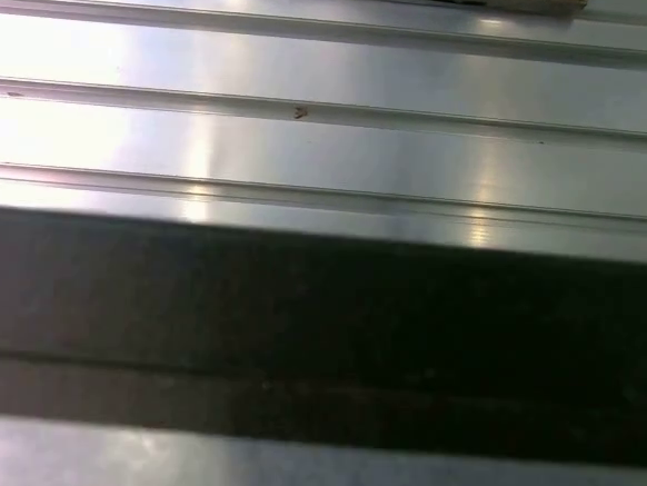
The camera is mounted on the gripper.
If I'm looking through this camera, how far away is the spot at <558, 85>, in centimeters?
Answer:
20.8 centimeters
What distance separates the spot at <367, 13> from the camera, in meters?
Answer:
0.208 meters
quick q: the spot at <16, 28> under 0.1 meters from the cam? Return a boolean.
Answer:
false
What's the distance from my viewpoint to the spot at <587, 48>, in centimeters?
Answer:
20.7 centimeters
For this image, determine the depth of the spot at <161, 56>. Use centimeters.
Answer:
20.3 centimeters
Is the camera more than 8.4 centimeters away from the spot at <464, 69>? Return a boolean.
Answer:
true
